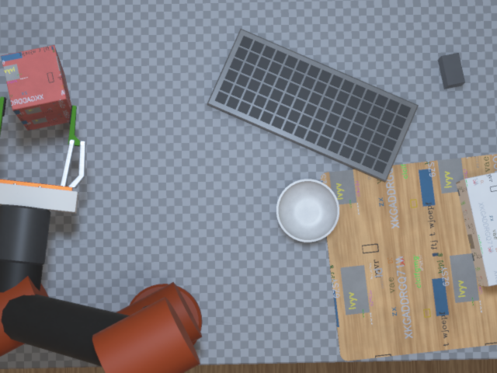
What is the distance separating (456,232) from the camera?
1.58 meters

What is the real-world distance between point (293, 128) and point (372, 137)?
12.3 cm

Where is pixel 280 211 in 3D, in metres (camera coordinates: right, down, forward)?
(0.049, 0.039, 1.564)

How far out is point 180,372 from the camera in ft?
3.86

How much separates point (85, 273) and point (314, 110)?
0.43 m

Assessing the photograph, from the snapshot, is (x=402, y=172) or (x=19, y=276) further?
(x=402, y=172)

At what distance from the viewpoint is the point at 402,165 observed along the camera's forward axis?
5.207ft

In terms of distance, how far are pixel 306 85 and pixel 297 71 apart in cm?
2.6

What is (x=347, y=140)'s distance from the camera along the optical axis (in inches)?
61.94

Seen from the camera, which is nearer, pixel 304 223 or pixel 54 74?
pixel 54 74

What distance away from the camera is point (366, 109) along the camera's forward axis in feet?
5.17

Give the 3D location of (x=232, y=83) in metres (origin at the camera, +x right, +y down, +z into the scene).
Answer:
(-0.025, -0.159, 1.583)

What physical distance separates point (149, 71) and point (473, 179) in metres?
0.52

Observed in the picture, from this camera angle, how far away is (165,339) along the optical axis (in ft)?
3.77

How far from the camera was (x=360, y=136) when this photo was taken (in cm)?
157.4

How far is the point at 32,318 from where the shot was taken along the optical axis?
4.293ft

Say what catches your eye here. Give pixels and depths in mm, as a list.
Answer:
- keyboard (312, 105): 1578 mm
- block (451, 71): 1574 mm
